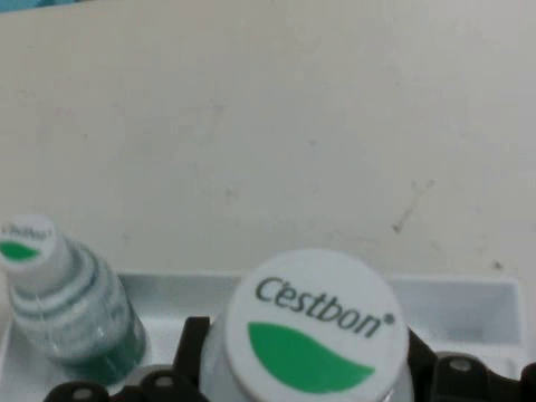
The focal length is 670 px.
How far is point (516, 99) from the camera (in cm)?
51.8
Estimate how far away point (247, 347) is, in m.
0.146
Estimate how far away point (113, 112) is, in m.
0.572
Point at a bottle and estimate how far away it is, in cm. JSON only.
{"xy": [68, 304], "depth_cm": 33.6}
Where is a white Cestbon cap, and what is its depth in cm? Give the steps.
Location: (315, 338)
Edges: (237, 378), (396, 298)
Size in pixels = sqrt((396 - 237)^2 + (378 - 298)^2) = 178 px
Actual size ≈ 4.0 cm
Depth = focal length * actual size / size in pixels = 670 * 4.0 / 178 = 15.1 cm
